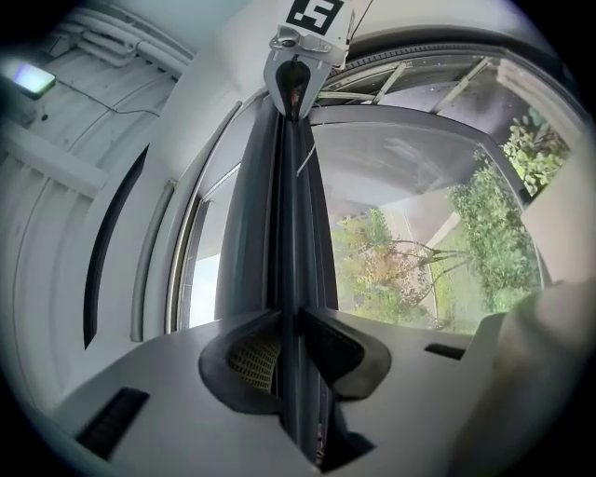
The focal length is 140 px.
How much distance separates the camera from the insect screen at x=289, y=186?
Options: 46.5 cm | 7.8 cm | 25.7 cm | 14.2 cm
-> 14.2 cm
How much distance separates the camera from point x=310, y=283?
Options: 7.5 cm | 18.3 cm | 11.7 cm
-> 11.7 cm
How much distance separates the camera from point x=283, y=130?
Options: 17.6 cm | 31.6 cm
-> 17.6 cm
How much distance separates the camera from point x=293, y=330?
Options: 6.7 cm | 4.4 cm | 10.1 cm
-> 10.1 cm
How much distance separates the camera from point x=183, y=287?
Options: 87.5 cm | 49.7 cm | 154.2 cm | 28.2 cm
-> 49.7 cm
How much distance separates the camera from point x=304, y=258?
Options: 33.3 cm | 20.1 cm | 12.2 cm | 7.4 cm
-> 12.2 cm
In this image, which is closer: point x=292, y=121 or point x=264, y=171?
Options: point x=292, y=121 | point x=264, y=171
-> point x=264, y=171
